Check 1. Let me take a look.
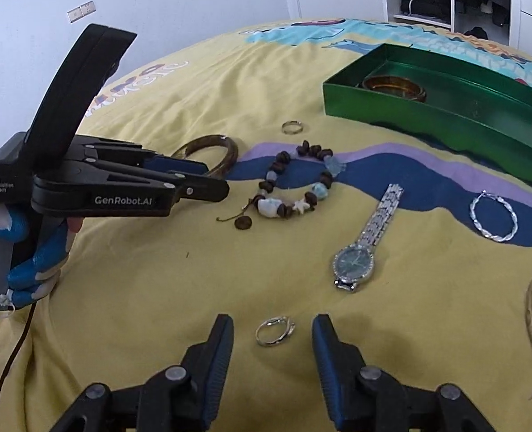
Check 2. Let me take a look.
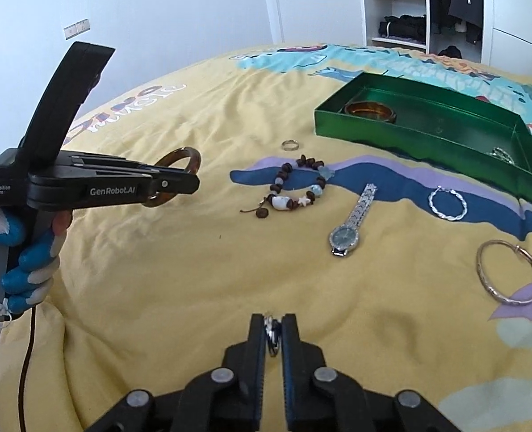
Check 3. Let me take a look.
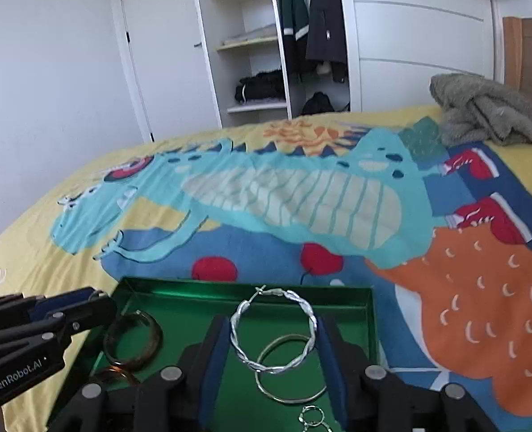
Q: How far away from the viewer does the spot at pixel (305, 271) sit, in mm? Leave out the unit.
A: 309
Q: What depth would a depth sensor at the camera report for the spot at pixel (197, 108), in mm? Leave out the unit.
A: 2057
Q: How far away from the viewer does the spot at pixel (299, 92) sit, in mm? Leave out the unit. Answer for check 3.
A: 1434
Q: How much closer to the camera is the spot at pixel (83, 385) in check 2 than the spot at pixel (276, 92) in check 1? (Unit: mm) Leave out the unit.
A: 183
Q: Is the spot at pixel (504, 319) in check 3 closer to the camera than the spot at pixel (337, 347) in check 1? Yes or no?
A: no
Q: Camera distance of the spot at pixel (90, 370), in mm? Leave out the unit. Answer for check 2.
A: 149
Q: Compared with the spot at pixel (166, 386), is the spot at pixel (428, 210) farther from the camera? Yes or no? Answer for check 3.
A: yes
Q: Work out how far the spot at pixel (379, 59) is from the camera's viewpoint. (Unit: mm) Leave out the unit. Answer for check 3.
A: 1031
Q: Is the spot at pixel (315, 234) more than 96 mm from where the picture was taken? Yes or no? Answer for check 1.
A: yes
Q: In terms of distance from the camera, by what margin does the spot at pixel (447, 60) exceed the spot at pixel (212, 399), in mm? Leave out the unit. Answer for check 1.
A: 222
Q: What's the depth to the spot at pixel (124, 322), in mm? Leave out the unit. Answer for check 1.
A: 148
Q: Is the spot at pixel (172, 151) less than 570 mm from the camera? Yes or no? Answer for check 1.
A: yes
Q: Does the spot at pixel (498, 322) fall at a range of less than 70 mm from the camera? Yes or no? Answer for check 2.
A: no
